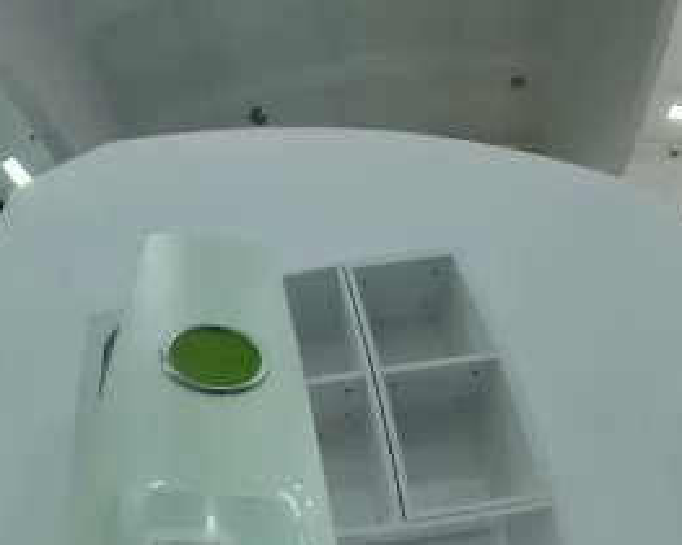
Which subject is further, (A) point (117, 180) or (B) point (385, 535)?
(A) point (117, 180)

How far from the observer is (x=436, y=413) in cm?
98.7

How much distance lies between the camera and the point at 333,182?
1784 mm

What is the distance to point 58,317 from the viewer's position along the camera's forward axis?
1353 mm

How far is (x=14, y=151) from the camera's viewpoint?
11.099 feet

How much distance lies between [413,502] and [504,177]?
1.400m

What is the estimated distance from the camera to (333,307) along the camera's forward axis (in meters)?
1.122

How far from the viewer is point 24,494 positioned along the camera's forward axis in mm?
818

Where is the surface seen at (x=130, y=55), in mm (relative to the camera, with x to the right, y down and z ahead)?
(-2174, -2686, 4200)

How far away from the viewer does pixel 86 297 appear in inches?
55.99

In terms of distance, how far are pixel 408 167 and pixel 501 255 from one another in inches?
23.74

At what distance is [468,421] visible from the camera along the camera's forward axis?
0.985 meters

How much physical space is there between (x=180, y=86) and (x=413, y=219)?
4.218 meters

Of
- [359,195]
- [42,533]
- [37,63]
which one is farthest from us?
[37,63]

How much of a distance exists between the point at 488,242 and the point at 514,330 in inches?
15.00

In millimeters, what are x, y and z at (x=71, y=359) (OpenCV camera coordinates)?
(-979, 268, 1198)

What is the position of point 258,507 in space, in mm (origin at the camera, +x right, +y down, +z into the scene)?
(-18, 56, 82)

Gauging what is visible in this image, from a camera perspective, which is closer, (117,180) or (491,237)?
(491,237)

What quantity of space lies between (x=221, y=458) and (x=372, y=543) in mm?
879

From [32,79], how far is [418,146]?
3.603 metres

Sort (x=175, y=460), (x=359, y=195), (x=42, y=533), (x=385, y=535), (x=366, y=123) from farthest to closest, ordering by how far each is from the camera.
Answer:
(x=366, y=123) → (x=359, y=195) → (x=42, y=533) → (x=385, y=535) → (x=175, y=460)

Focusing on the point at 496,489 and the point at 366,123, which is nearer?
the point at 496,489

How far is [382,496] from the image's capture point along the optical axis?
0.740m
